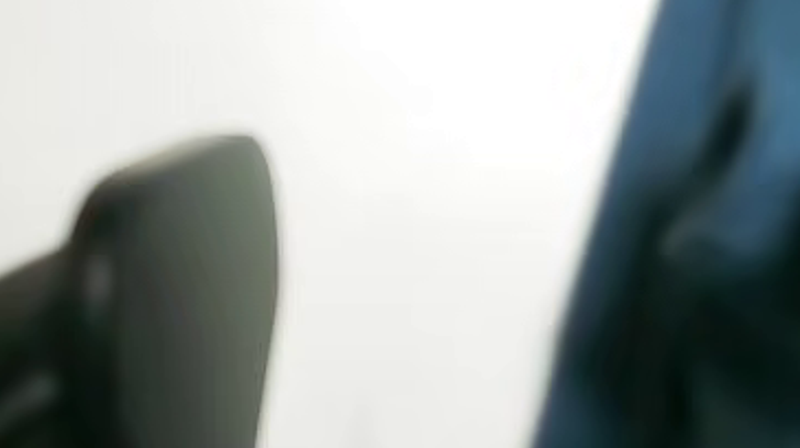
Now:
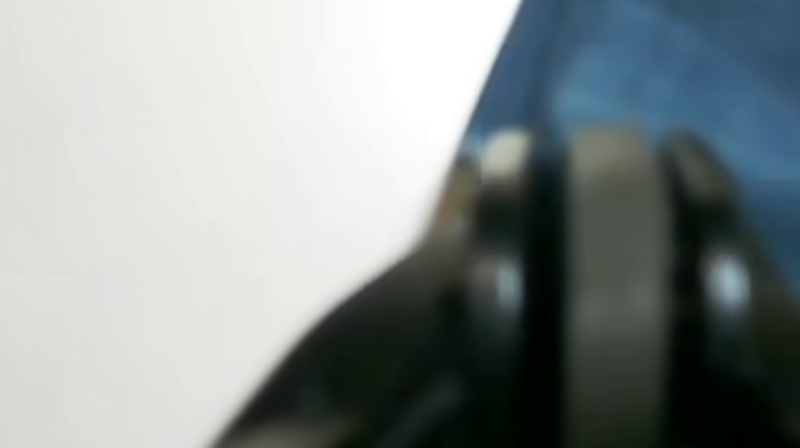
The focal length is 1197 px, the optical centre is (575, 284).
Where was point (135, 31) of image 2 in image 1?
out of view
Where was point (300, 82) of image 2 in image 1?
out of view
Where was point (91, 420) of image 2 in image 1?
out of view
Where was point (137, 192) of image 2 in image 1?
out of view
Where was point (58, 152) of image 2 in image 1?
out of view
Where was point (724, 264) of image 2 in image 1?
on the gripper
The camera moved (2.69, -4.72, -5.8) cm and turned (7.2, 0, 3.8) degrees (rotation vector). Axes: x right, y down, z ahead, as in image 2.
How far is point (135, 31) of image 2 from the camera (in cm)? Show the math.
In image 1: out of view, so can't triangulate
Depth by eye ≈ 22.7 cm
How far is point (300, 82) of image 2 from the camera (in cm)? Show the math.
In image 1: out of view, so can't triangulate
Depth by eye ≈ 22.9 cm
